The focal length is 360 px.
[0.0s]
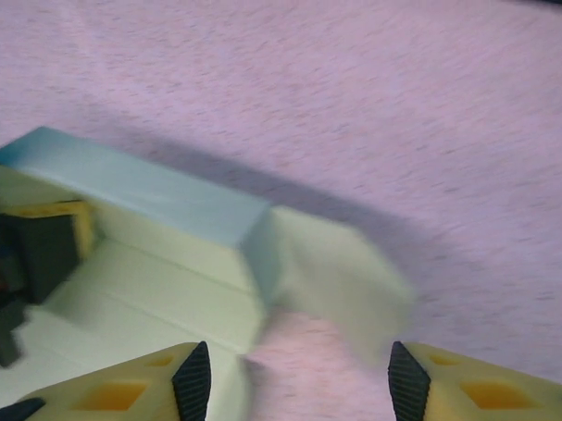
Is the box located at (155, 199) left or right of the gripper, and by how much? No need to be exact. left: 7 cm
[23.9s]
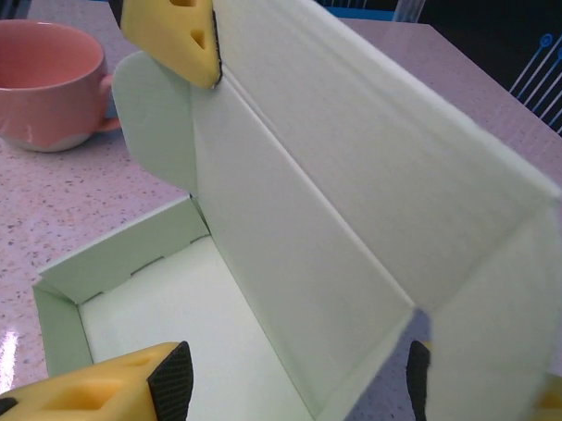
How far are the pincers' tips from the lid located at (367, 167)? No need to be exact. 5 cm
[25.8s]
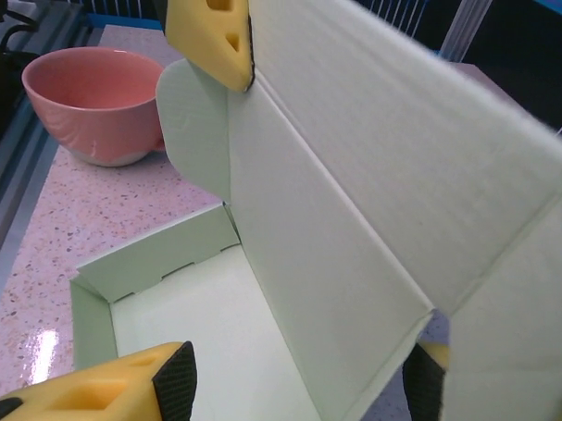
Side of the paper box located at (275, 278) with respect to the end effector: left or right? left
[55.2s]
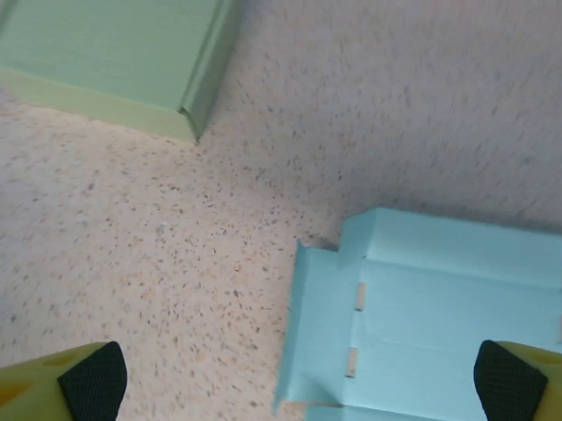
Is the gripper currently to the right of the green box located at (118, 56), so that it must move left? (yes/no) yes
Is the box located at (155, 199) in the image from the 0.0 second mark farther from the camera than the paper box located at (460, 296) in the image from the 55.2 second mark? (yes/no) no
